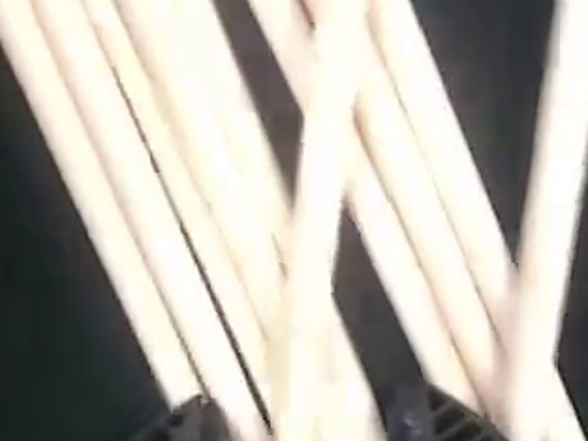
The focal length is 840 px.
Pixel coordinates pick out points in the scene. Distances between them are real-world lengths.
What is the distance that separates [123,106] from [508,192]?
0.181 feet

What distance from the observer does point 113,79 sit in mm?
119

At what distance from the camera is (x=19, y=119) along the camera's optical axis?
0.116 metres

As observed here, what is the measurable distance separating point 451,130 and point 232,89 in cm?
3.1

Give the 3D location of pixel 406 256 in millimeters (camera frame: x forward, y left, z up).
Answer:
(126, -17, -5)

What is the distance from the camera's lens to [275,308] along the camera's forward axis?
0.129m

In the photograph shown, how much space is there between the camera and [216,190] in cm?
12.3

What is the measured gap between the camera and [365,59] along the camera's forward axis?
0.118 meters

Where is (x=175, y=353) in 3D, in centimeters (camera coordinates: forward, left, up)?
(12.8, 1.8, -2.0)

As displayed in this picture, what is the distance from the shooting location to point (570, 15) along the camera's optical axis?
112mm

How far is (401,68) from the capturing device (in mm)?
117

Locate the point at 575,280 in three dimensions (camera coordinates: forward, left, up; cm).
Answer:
(12.0, -4.0, -0.9)

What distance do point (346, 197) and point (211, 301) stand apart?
0.085ft

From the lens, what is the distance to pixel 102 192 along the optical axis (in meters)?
0.121

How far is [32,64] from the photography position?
0.115 metres

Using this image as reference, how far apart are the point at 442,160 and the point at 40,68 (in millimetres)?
56

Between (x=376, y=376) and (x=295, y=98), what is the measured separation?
45mm

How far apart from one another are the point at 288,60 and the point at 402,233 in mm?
30
